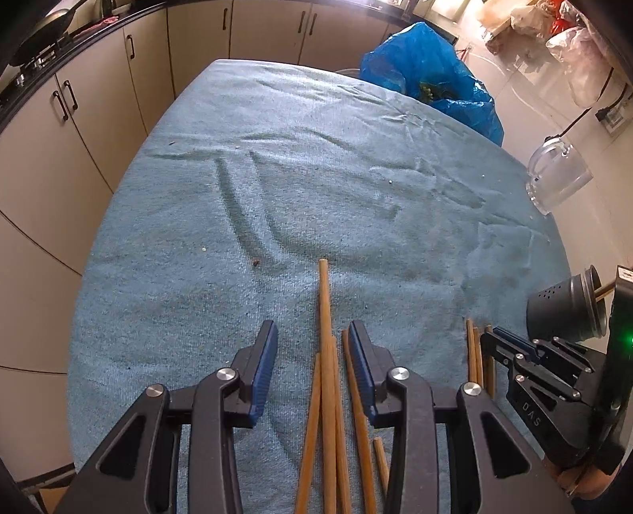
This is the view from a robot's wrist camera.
Query: the towel-covered tabletop at pixel [316, 189] or the surface at [248, 362] nearer to camera
1) the towel-covered tabletop at pixel [316, 189]
2) the surface at [248, 362]
Result: 2
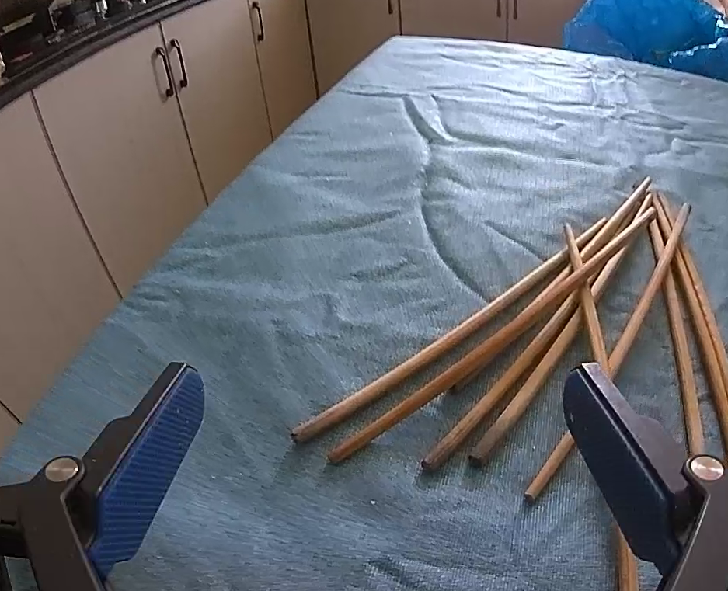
Query: the surface at [342, 333] or the surface at [641, 491] nearer to camera
1) the surface at [342, 333]
2) the surface at [641, 491]
Result: 2
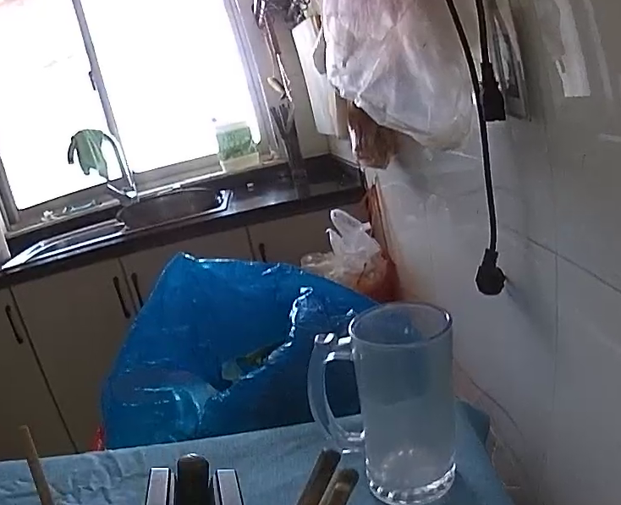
Query: the surface at [113, 333] or the surface at [568, 178] nearer to camera
1) the surface at [113, 333]
2) the surface at [568, 178]
Result: 2
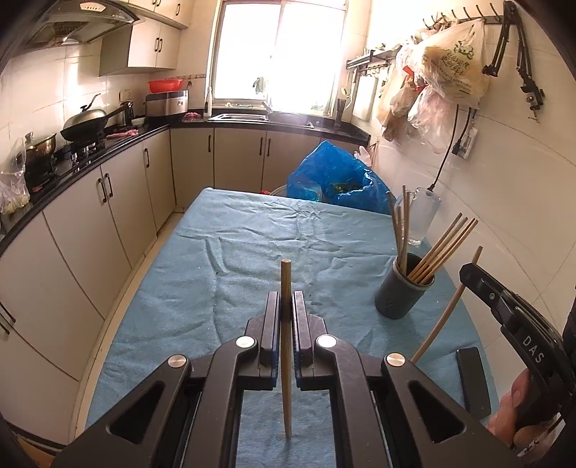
Query: the blue plastic bag at pixel [335, 180] or the surface at [432, 185] nearer to camera
1) the surface at [432, 185]
2) the blue plastic bag at pixel [335, 180]
Result: 1
